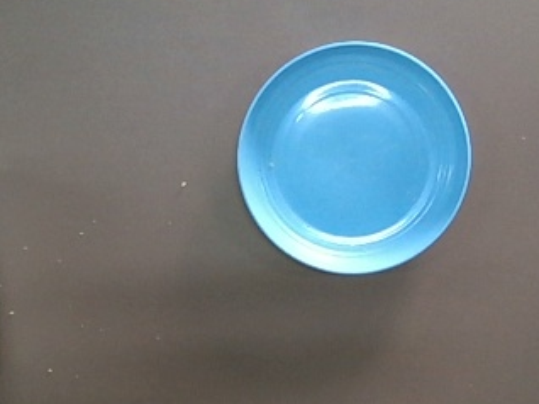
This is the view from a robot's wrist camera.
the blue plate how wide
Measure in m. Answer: 0.198 m
